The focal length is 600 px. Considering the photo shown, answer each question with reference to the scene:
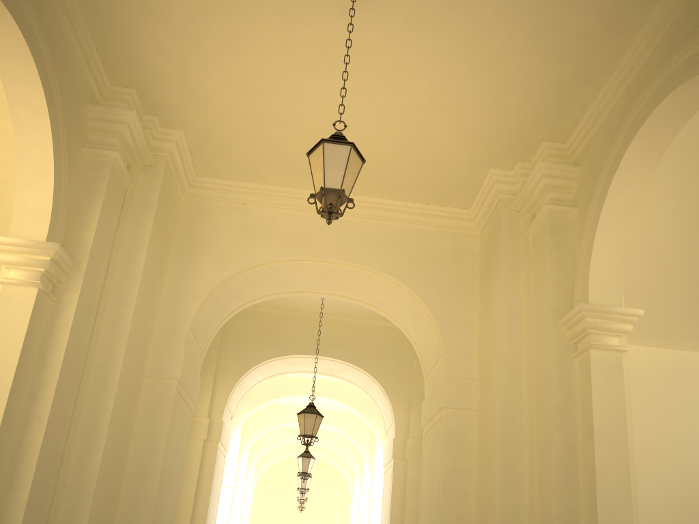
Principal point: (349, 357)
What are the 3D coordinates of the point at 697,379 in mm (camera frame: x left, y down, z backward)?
(-7869, 506, -13525)

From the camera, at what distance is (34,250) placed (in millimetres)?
5950

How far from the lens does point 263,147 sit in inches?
313

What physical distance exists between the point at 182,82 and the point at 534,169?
430 cm

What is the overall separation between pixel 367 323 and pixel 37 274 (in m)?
8.04

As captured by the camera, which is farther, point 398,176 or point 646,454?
point 646,454

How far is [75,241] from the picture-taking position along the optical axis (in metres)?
6.53

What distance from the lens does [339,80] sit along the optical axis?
22.1ft

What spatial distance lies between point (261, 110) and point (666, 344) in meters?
10.6

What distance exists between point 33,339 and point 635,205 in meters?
6.29

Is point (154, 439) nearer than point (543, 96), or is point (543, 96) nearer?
point (543, 96)

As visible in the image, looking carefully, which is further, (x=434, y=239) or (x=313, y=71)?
(x=434, y=239)

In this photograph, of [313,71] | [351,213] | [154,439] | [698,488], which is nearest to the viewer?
[313,71]

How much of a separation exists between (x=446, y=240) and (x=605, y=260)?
2958mm

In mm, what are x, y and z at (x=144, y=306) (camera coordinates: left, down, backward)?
(2593, -649, -7557)

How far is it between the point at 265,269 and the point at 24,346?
150 inches

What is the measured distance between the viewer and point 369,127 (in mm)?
7421

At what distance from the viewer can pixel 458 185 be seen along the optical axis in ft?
27.5

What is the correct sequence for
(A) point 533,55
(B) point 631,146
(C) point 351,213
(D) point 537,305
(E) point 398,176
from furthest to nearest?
(C) point 351,213 → (E) point 398,176 → (D) point 537,305 → (A) point 533,55 → (B) point 631,146

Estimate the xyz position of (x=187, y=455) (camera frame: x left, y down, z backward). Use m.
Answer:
(3.24, 1.96, -11.96)

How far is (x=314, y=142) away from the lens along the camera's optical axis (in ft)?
25.5

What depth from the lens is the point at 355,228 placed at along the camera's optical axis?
350 inches

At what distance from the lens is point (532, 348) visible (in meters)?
7.19
